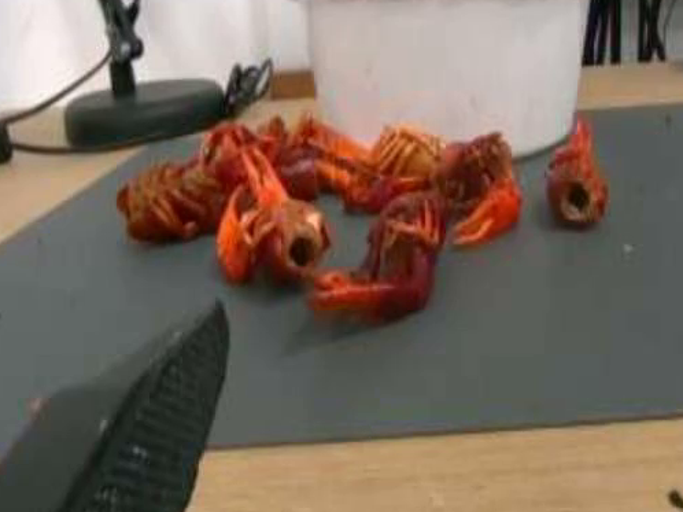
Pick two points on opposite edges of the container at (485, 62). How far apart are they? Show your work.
Physical size ≈ 18.2 cm
Opposite edges: (313, 71), (581, 58)
Apparent size = sqrt((581 - 313)^2 + (71 - 58)^2) = 268 px
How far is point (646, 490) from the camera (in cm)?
17.3
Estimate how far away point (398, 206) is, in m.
0.293
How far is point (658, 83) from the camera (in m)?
0.678
